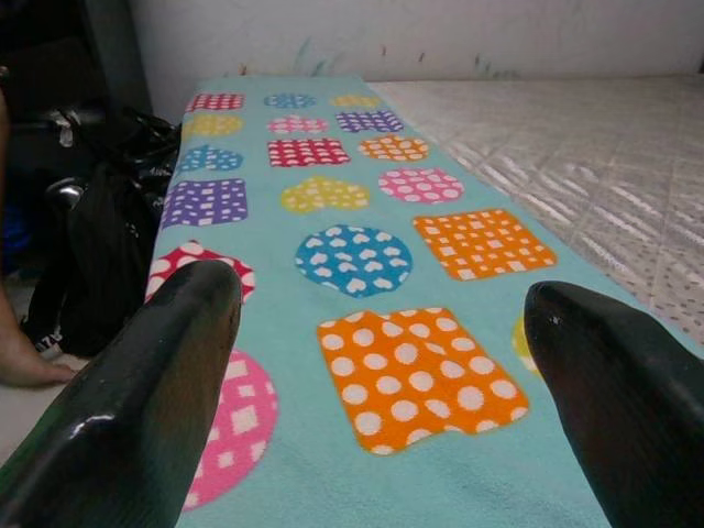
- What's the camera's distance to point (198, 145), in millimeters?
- 789 mm
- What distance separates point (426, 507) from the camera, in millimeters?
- 268 mm
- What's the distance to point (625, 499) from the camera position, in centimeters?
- 6.8 cm
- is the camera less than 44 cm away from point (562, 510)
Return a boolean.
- True
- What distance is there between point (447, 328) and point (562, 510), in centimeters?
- 17.0 cm
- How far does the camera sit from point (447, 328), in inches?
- 16.0 in
